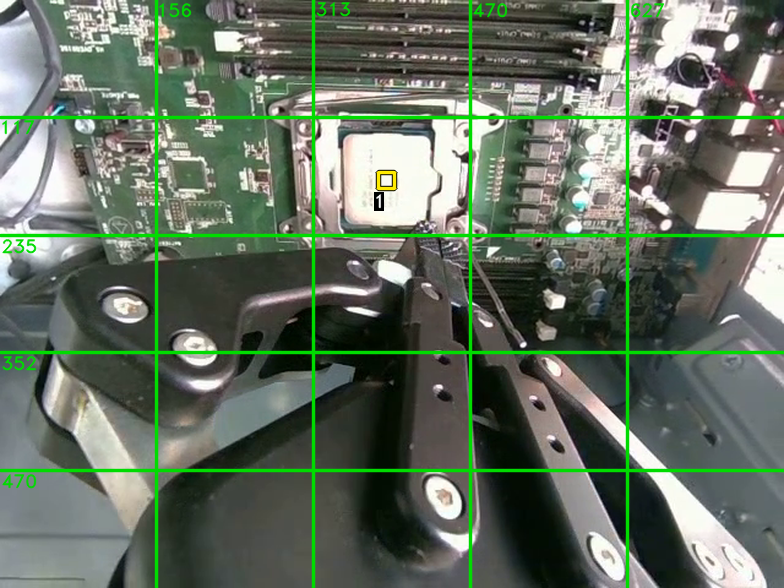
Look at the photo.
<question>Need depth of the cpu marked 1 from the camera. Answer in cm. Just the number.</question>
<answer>22.1</answer>
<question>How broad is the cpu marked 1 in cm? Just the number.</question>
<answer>4.3</answer>
